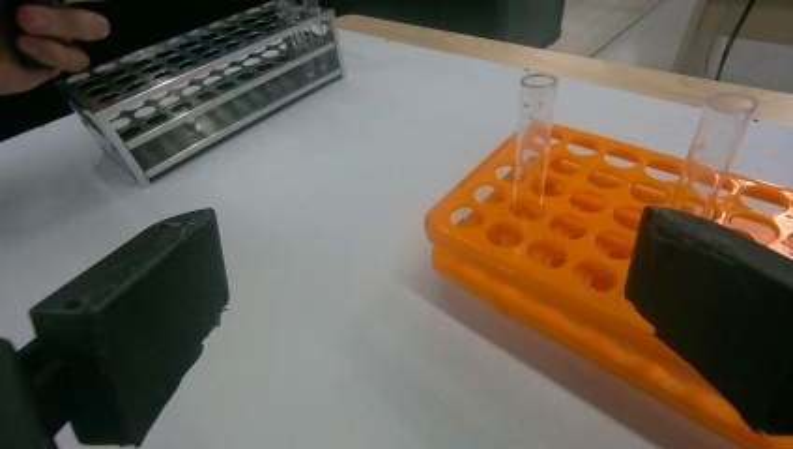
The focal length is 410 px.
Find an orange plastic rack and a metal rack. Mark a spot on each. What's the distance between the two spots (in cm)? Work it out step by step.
Orange plastic rack: pixel (541, 262), depth ≈ 19.1 cm
Metal rack: pixel (163, 100), depth ≈ 33.5 cm
Offset across the image ≈ 28.8 cm
Depth offset = 33.5 − 19.1 = 14.4 cm
Total distance = √(offset across the image² + depth offset²) = √(28.8² + 14.4²) = 32.2 cm
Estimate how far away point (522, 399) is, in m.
0.191
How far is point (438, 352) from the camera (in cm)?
21.3
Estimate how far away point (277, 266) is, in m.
0.270
